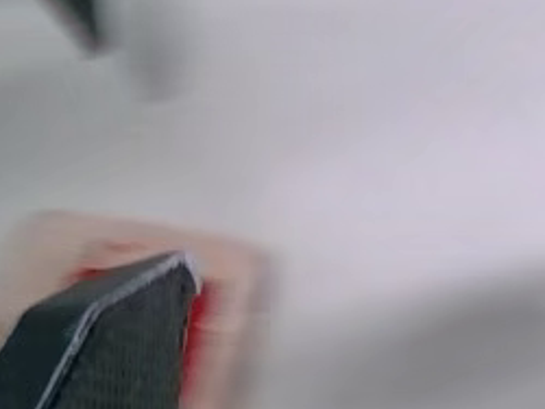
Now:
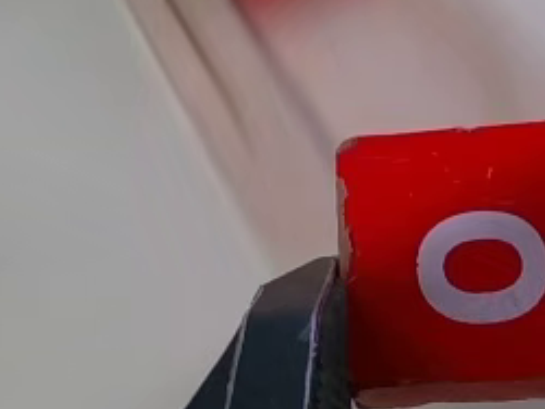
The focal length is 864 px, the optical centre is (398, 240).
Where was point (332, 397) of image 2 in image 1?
on the gripper
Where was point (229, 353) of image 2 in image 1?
on the gripper
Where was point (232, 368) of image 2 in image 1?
on the gripper
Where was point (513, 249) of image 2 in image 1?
out of view
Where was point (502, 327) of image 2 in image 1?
out of view
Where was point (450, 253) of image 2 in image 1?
out of view
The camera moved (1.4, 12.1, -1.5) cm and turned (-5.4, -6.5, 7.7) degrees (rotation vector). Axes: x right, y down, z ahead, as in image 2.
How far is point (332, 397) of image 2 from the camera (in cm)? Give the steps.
Match in image 1: it moves with the camera, so can't triangulate
Depth by eye ~ 7.5 cm
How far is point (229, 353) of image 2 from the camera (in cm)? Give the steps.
Match in image 1: it moves with the camera, so can't triangulate
Depth by eye ~ 7.3 cm
